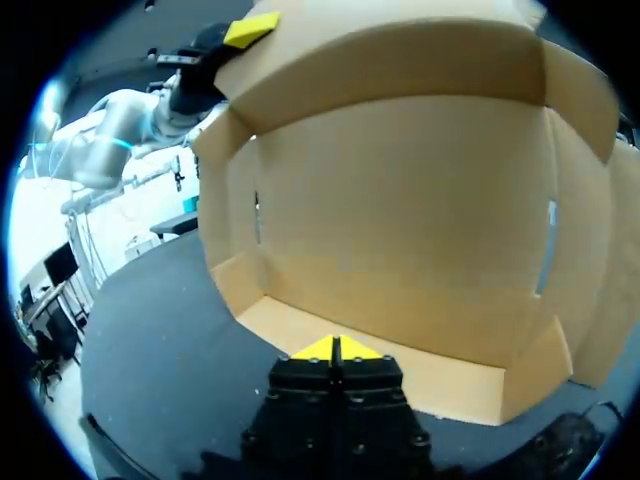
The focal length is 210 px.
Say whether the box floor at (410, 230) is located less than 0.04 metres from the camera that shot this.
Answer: no
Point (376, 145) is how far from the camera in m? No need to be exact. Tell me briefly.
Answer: 0.10 metres.
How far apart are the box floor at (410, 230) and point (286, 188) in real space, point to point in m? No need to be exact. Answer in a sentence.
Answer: I get 0.09 metres.
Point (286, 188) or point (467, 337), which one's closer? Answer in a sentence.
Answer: It's point (467, 337).
